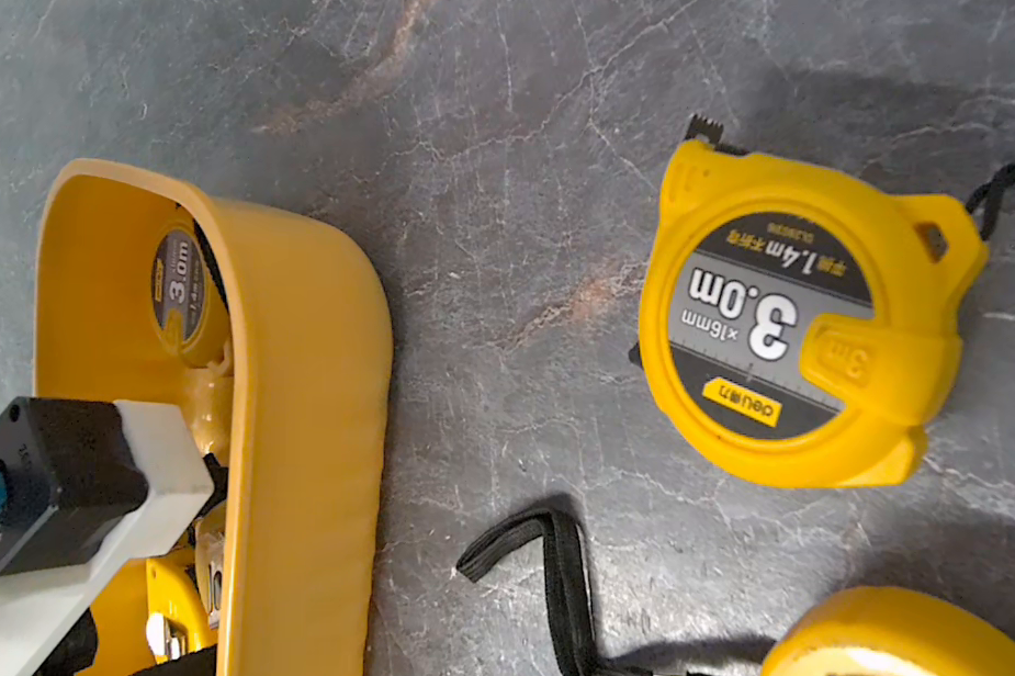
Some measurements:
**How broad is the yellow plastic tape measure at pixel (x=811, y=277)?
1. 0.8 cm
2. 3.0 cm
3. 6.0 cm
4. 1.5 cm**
3.

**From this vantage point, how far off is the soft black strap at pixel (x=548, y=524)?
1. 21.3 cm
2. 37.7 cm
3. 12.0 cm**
1.

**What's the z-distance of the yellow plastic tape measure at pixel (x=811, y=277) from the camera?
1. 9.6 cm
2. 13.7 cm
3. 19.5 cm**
2.

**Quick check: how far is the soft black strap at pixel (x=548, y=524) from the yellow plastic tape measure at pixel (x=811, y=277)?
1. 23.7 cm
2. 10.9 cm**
2.

